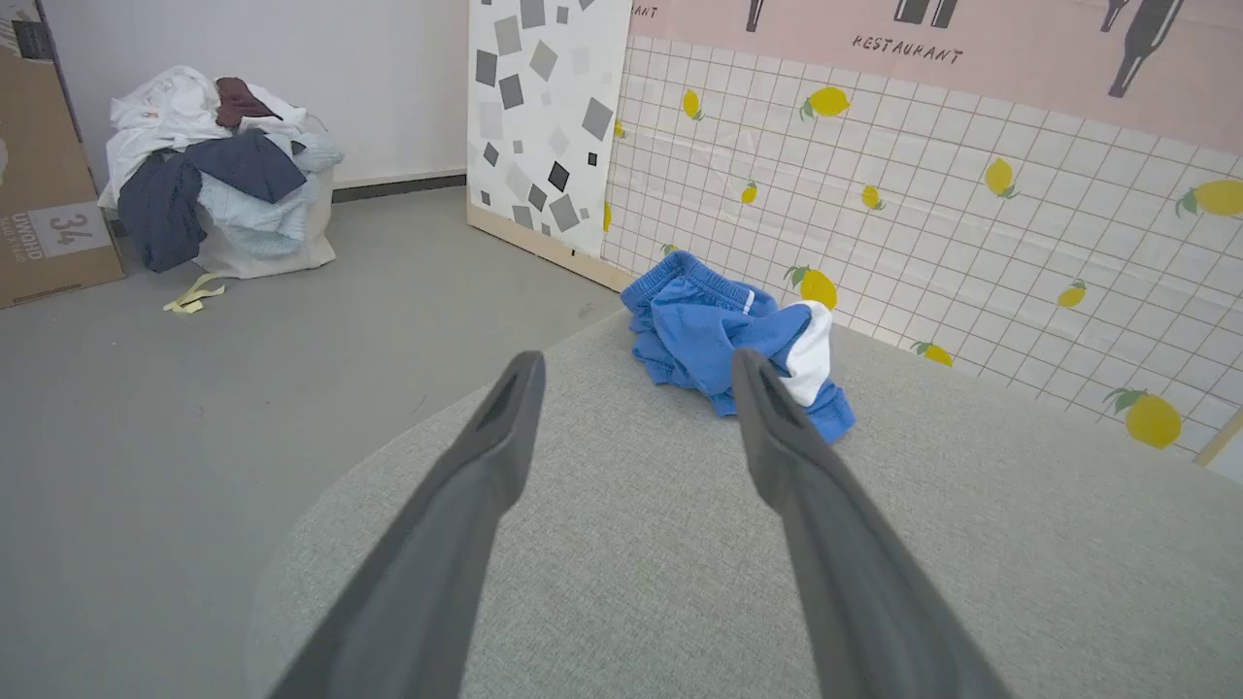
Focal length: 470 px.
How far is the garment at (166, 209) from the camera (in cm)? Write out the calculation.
Physical size ≈ 21.8 cm
Endpoints: (143, 163), (191, 259)
Apparent size = √((191 − 143)² + (259 − 163)²) = 107 px
Distance from the camera = focal length × physical size / apparent size = 470 × 21.8 / 107 = 95.8 cm
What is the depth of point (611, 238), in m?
1.295
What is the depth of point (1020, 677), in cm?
20.9
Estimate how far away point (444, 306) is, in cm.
120.3
